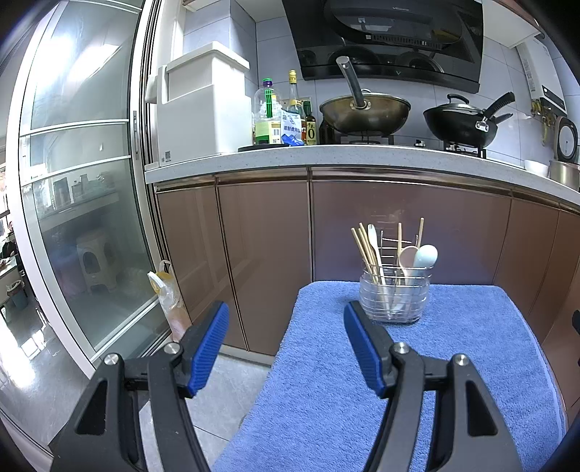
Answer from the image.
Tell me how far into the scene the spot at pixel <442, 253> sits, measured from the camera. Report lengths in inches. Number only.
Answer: 18.3
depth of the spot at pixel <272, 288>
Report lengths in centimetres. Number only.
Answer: 64.7
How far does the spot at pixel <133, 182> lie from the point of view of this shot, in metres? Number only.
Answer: 0.730
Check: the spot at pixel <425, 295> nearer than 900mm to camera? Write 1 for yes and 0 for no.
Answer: 1
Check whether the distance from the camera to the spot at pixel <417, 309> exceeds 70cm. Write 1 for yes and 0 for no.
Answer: 0
